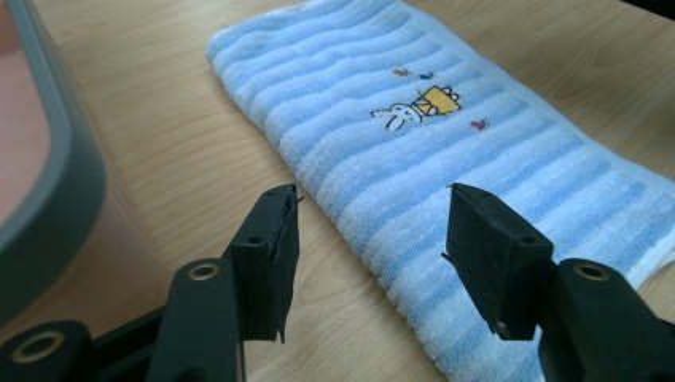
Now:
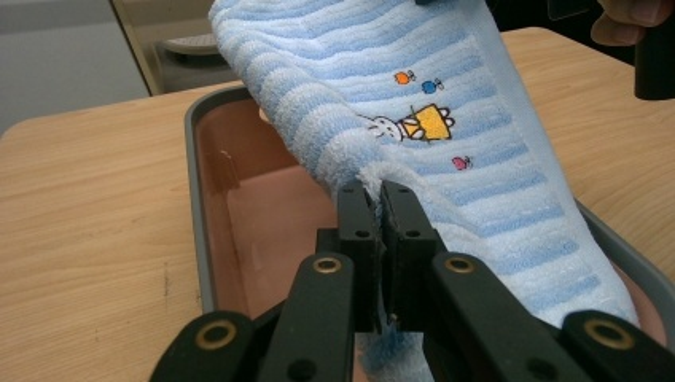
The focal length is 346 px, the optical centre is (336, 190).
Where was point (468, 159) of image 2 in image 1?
moved
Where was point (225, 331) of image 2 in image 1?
on the gripper
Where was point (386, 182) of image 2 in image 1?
moved
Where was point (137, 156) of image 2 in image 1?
out of view
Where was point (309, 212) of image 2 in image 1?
out of view
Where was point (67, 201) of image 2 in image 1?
out of view
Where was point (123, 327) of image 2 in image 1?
out of view
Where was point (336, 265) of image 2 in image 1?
on the gripper
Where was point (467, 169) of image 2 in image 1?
moved
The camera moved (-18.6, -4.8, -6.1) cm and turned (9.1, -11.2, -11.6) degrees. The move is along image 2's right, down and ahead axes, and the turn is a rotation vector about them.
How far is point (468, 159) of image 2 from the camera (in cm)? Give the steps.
Match in image 1: it moved, so can't triangulate
Depth by eye ≈ 17.4 cm
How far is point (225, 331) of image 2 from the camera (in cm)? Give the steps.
Match in image 1: it moves with the camera, so can't triangulate
Depth by eye ≈ 5.6 cm
